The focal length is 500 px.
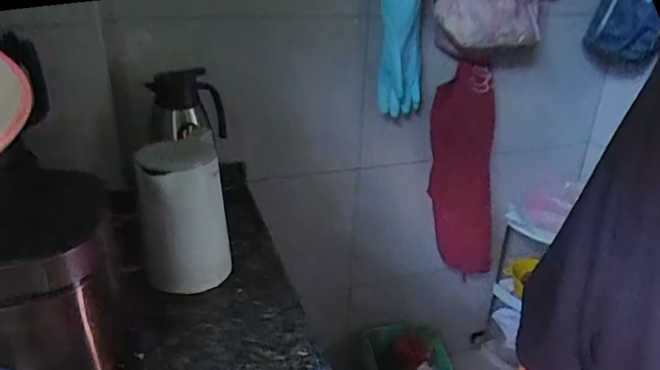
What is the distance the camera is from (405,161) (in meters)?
1.409

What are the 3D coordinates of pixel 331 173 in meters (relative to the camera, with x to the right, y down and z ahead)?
(0.003, -0.029, 1.273)

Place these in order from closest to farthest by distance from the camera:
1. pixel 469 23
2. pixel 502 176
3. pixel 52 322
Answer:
pixel 52 322 → pixel 469 23 → pixel 502 176

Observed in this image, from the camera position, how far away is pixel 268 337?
2.522 feet

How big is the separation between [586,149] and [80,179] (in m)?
1.465

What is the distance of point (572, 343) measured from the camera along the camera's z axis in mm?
316

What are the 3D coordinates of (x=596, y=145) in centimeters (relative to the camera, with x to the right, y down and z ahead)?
(84.8, -12.6, 159.3)

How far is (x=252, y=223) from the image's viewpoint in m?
1.276

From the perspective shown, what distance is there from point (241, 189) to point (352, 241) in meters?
0.386

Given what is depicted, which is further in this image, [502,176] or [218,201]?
[502,176]

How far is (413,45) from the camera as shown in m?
1.207

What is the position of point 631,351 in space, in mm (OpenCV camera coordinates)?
(162, 89, 269)

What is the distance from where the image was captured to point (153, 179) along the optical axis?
0.772 metres

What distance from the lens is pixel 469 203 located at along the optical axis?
1.482 meters

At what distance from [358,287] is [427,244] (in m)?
0.269

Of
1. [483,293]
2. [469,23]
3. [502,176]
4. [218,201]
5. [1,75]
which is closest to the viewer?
[1,75]

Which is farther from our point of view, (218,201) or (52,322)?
(218,201)

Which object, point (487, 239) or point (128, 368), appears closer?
point (128, 368)

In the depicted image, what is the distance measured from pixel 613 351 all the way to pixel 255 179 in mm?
1025

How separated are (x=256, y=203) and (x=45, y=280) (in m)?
0.728

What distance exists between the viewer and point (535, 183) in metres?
1.580

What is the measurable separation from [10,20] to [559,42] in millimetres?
1302

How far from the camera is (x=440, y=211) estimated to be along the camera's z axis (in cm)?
145.2
